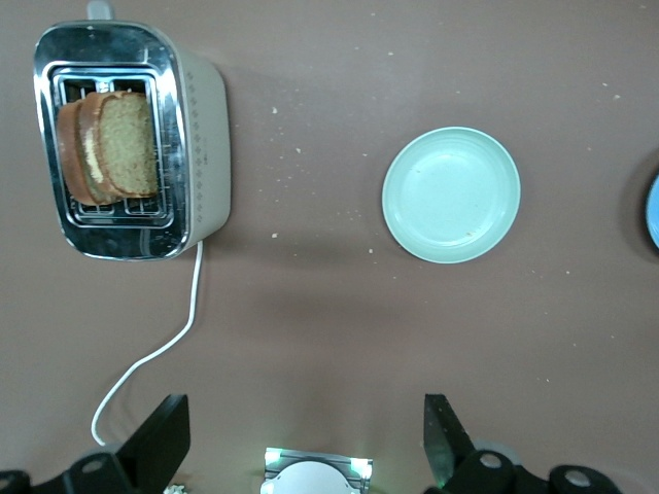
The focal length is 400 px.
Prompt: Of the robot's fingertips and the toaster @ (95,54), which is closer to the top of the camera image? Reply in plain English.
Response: The toaster @ (95,54) is nearer the top of the camera image than the robot's fingertips.

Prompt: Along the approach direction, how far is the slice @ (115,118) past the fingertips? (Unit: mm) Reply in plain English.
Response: The slice @ (115,118) lies ahead of the gripper tips, along the gripper axis, by 238 mm.

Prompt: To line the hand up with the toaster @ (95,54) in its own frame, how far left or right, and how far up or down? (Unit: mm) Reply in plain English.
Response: To line the gripper up with the toaster @ (95,54) in its own frame, it should move 226 mm left and 237 mm up.

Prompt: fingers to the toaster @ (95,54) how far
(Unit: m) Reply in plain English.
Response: The gap between the jaw tips and the toaster @ (95,54) is about 0.411 m.

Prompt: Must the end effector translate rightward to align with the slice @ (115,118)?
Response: no

